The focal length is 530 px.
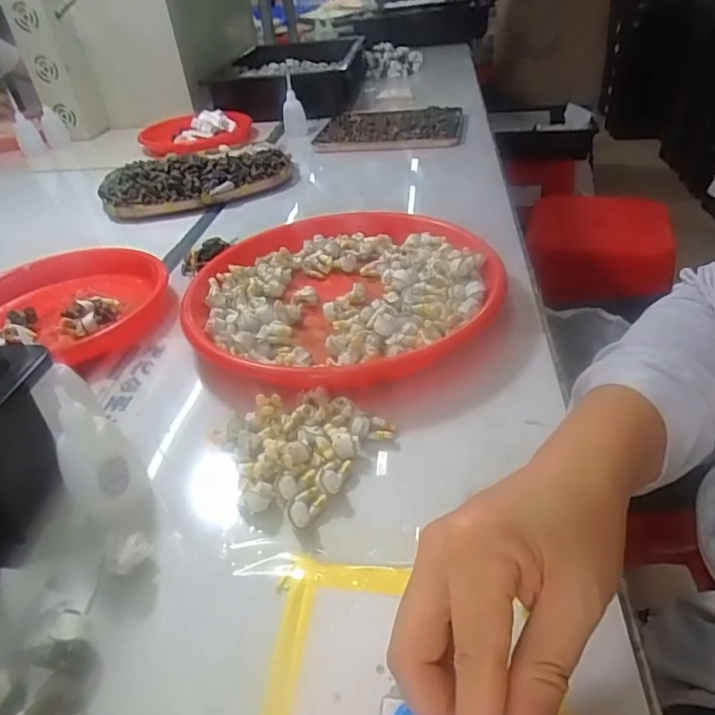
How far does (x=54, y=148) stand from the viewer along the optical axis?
112.3cm

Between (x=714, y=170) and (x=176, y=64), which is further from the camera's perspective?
(x=714, y=170)

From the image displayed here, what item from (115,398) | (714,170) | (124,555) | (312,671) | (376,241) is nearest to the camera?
(312,671)

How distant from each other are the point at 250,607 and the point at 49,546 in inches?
5.35

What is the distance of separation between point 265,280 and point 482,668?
43.4cm

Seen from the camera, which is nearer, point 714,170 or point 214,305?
point 214,305

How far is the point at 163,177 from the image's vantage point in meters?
0.778

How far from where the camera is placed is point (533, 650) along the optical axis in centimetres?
17.6

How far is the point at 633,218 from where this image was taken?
1.255 m

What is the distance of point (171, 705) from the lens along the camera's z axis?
250 mm

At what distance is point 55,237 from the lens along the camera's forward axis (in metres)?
1.214

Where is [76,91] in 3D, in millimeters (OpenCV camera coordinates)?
(-610, -576, 1145)

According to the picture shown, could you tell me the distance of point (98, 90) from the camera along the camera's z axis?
1158 millimetres

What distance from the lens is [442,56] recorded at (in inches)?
64.86

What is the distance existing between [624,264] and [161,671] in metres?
1.207

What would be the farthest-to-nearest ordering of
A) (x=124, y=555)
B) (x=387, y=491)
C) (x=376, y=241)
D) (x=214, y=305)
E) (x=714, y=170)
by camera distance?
(x=714, y=170), (x=376, y=241), (x=214, y=305), (x=387, y=491), (x=124, y=555)

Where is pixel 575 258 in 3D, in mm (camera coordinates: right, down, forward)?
(484, -219, 1174)

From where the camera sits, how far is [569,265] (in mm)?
1174

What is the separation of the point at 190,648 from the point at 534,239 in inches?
44.54

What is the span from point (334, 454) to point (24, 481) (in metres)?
0.189

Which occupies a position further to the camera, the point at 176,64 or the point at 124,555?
the point at 176,64

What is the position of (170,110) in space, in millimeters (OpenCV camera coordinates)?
(-437, -577, 1233)

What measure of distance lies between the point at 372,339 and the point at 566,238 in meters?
0.927
